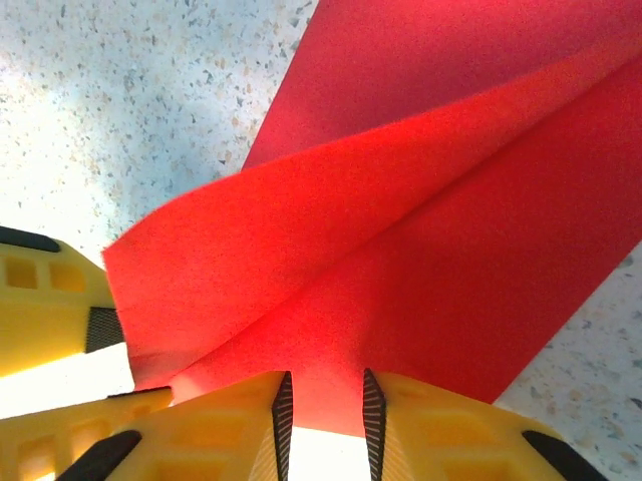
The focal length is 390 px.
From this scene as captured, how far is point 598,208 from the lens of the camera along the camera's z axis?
7.9 centimetres

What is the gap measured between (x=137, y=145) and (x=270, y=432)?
135 millimetres

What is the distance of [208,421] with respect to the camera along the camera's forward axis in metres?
0.069

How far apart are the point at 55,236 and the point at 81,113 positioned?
6.5cm

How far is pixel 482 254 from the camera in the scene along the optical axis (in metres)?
0.091

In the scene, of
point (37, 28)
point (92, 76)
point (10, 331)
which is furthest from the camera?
point (37, 28)

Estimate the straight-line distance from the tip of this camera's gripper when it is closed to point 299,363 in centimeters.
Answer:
2.7

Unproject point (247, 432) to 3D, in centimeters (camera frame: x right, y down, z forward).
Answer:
(-1.2, 3.0, 6.3)

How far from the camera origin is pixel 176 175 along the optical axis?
147 millimetres

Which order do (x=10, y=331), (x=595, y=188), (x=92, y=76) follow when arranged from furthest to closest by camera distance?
1. (x=92, y=76)
2. (x=10, y=331)
3. (x=595, y=188)

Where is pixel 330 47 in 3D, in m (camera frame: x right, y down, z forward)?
(0.002, -0.055, 0.110)

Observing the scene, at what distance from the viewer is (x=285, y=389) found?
0.271 ft

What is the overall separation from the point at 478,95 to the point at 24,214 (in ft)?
0.783

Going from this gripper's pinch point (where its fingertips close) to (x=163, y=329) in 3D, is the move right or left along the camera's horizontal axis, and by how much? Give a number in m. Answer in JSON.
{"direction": "left", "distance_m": 0.051}

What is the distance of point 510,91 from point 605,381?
0.065 m

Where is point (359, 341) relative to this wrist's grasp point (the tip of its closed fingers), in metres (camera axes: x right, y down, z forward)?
(0.009, -0.008, 0.015)

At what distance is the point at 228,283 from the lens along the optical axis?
11.4 centimetres

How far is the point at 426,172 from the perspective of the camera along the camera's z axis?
9.3 cm

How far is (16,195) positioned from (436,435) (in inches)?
10.00

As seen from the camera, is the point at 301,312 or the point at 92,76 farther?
the point at 92,76

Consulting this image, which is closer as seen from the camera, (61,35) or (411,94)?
(411,94)

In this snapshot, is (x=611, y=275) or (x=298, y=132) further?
(x=298, y=132)

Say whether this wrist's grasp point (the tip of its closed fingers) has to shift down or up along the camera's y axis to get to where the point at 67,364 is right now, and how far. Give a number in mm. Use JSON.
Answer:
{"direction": "down", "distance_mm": 27}

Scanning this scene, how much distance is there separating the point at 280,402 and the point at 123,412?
0.181 ft

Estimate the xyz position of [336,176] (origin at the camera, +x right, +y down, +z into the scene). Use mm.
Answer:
(4, -17, 100)

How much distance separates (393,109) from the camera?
0.101 metres

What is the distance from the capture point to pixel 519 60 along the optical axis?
3.35 inches
